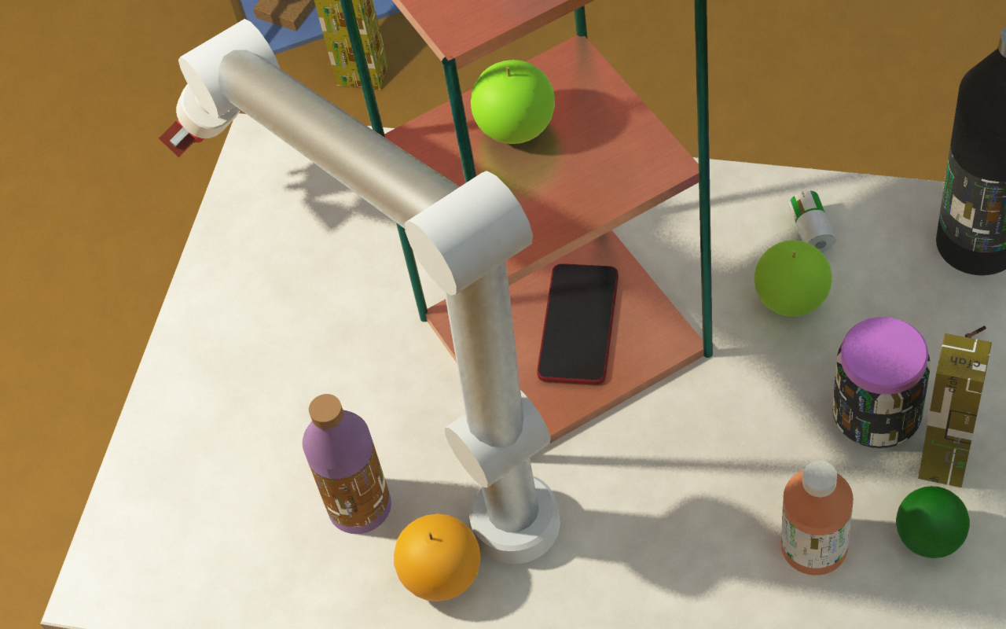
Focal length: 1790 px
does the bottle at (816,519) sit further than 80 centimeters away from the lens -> Yes
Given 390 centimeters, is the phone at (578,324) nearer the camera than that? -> Yes
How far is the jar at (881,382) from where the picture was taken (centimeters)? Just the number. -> 167
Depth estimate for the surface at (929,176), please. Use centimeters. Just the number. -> 276
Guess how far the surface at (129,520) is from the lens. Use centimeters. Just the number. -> 180
